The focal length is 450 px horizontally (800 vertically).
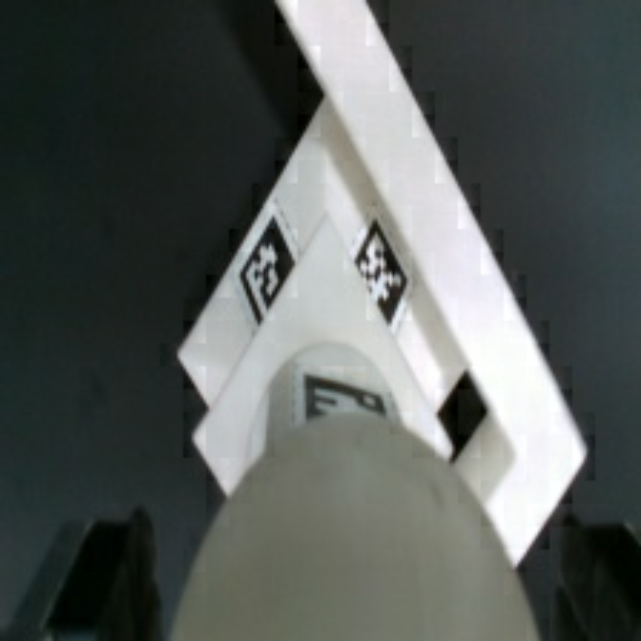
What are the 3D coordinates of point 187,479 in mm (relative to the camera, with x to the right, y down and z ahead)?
(-60, 40, 199)

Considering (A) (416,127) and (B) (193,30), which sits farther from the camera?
(B) (193,30)

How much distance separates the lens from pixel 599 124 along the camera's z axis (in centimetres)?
18.3

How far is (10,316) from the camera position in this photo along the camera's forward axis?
18.9cm

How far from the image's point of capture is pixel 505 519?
0.558 feet

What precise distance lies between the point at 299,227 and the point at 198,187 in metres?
0.045

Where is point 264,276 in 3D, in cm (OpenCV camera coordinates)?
(-2.3, -0.9, 17.4)

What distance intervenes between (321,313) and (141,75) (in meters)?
0.101

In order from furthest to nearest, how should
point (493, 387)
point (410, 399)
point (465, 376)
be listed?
point (465, 376) → point (493, 387) → point (410, 399)

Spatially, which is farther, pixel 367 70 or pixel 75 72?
pixel 75 72

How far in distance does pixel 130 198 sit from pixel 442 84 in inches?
5.05

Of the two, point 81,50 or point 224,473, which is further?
point 81,50

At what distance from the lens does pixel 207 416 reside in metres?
0.134

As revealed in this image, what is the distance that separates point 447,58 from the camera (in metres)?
0.179

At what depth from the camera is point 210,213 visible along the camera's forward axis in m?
0.185

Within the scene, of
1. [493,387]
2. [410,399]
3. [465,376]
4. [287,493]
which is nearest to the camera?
[287,493]

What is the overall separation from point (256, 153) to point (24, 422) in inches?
4.71

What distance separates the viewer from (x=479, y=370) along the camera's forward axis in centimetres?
16.3

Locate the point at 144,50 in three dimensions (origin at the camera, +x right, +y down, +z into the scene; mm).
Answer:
(-71, -58, 178)

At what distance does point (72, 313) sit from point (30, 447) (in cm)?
4.0

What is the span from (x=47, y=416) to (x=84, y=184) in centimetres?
5.9

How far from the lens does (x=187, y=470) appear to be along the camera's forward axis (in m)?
0.198

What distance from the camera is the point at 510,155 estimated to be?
0.604 ft
